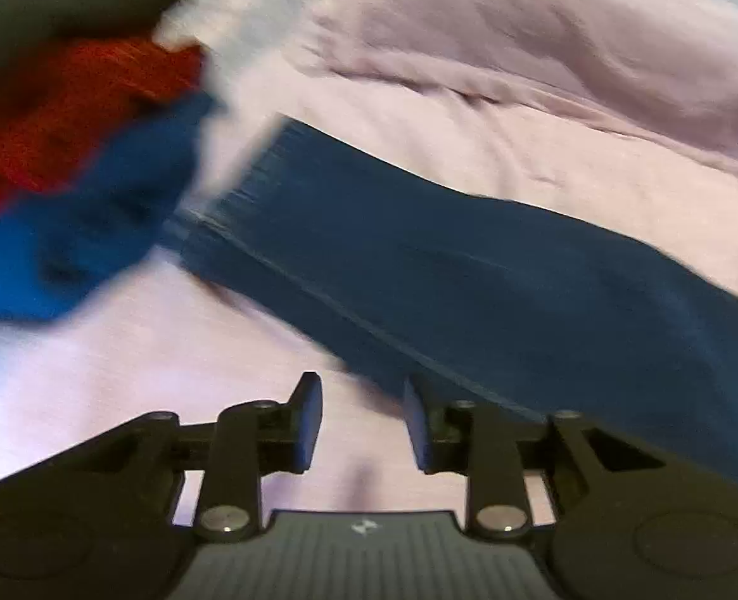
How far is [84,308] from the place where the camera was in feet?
0.712

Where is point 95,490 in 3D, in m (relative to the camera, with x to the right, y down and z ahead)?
(-0.044, 0.031, 0.062)

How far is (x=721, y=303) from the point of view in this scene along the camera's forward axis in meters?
0.215

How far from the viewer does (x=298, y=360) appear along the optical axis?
0.687 feet

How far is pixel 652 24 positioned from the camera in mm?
272

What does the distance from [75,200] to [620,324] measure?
285mm

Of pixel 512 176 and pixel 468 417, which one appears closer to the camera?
pixel 468 417

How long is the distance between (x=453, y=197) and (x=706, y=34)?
27.7 cm

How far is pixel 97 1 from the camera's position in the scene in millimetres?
192

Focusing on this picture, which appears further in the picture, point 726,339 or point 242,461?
point 726,339

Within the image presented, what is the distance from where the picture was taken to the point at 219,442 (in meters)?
0.084

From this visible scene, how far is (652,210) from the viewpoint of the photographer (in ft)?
0.875

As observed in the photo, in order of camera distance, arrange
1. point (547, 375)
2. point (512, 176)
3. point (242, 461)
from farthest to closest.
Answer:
point (512, 176)
point (547, 375)
point (242, 461)

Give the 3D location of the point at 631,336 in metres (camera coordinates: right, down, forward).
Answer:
(0.127, 0.019, 0.204)

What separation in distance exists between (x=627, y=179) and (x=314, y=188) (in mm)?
210

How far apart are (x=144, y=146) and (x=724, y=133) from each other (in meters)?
0.433

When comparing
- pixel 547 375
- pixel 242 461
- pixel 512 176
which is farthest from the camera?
pixel 512 176

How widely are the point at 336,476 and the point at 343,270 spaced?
0.097 meters

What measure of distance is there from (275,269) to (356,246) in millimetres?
42

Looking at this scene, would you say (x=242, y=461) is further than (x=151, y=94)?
No

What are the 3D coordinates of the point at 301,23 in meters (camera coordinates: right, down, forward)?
(-0.062, -0.249, 0.372)

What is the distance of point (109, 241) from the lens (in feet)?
0.751

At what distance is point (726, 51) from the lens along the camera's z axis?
26.2cm
